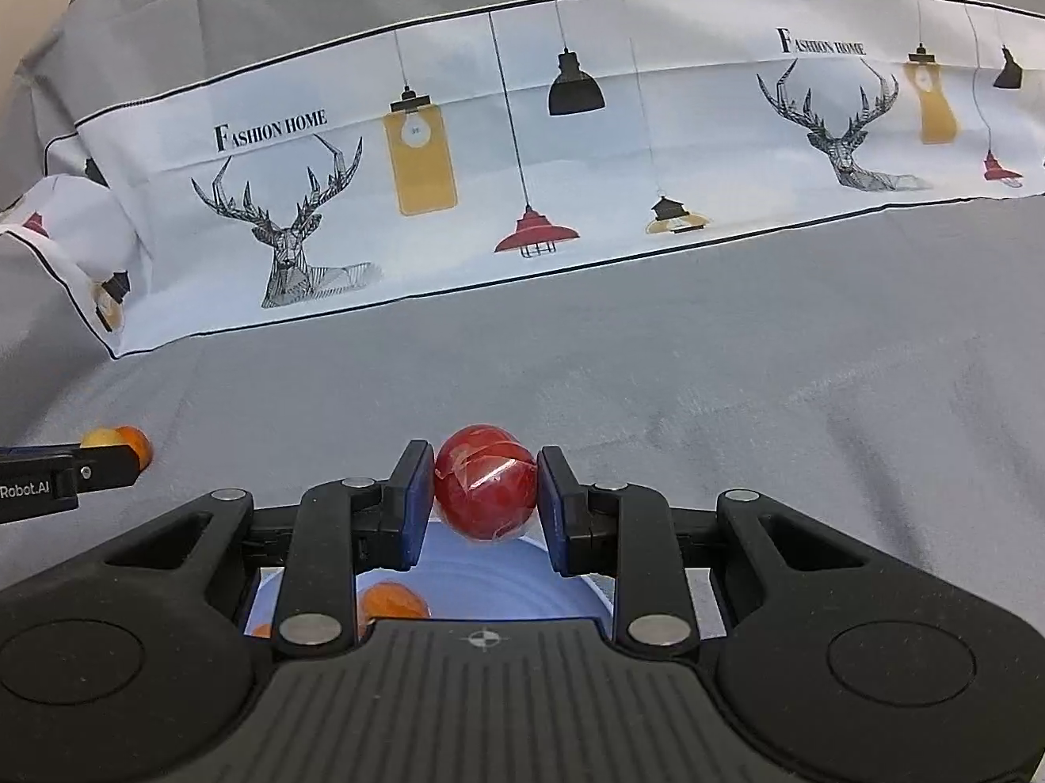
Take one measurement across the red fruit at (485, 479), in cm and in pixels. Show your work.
Actual span ≈ 2.8 cm
Opposite edges: (485, 424), (485, 541)
Span in pixels = 541 − 424 = 117 px
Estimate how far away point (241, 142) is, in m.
0.596
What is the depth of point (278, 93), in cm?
58.5
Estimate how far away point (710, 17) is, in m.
0.538
